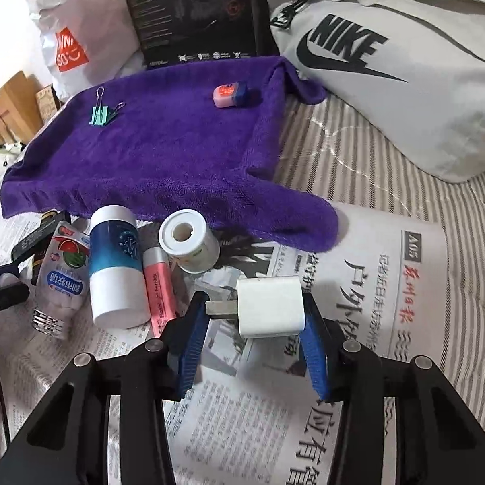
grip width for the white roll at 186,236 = 26 mm
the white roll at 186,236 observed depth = 138 mm
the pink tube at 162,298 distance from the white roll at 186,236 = 39 mm
